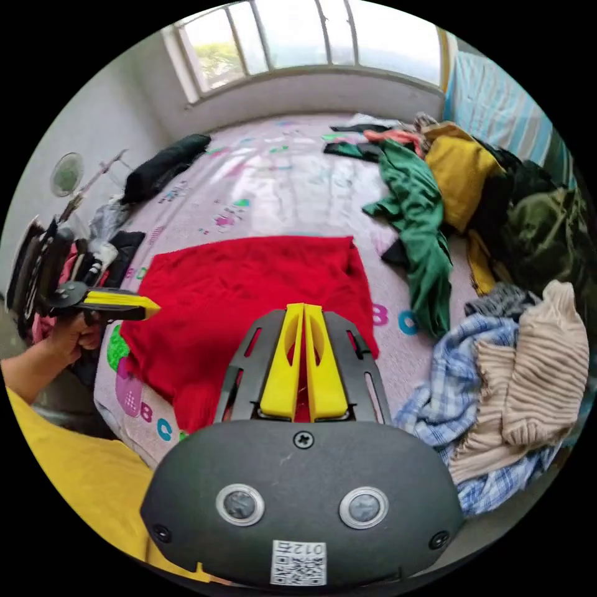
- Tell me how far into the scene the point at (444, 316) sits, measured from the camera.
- 0.212 metres.
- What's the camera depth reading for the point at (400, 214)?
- 0.313 metres.
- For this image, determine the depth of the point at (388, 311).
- 0.253 metres.
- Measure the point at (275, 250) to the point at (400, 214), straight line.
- 0.285 metres.
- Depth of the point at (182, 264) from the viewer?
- 0.325 metres.
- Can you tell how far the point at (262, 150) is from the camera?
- 0.562 metres.
